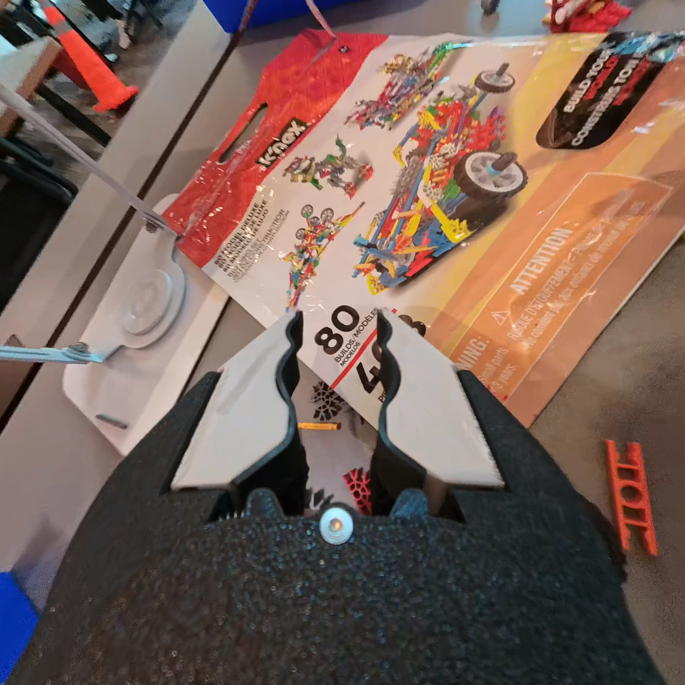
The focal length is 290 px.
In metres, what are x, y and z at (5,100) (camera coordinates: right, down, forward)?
(-0.174, -0.125, 0.148)

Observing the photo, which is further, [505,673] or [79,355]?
[79,355]

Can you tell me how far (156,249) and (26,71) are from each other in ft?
4.82

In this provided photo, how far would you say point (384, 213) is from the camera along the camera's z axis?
19.0 cm

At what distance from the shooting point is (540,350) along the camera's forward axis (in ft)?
0.40

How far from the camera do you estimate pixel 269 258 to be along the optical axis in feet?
0.72

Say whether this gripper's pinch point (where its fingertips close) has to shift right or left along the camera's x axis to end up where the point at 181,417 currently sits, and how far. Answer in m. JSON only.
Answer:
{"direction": "left", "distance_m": 0.044}

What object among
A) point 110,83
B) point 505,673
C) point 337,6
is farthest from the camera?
point 110,83

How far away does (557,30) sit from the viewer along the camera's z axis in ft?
0.58

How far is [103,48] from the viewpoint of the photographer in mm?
3077

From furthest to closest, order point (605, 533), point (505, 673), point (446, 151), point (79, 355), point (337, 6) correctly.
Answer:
1. point (337, 6)
2. point (79, 355)
3. point (446, 151)
4. point (605, 533)
5. point (505, 673)

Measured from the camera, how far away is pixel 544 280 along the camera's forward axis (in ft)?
0.43

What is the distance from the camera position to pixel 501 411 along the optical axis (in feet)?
0.26

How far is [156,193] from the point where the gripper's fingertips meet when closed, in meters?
0.32

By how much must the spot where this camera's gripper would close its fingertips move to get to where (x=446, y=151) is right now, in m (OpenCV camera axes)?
(0.066, -0.106, 0.031)

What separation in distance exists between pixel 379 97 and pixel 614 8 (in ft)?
0.45

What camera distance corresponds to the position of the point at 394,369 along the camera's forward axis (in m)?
0.10

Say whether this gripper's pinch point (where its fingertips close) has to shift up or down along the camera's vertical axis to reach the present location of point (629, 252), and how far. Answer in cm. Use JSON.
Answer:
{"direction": "up", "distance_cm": 2.2}

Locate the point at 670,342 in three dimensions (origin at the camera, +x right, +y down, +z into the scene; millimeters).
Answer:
(137, 0, 120)

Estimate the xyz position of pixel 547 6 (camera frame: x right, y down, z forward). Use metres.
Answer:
(0.135, -0.221, 0.189)

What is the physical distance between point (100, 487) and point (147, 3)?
4701 millimetres

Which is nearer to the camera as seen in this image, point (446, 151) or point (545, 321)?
point (545, 321)

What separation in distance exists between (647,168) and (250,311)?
0.734 feet

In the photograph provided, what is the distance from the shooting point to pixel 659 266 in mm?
128

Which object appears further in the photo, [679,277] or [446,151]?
[446,151]

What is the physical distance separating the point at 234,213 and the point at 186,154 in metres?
0.15

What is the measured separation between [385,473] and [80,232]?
49.9 cm
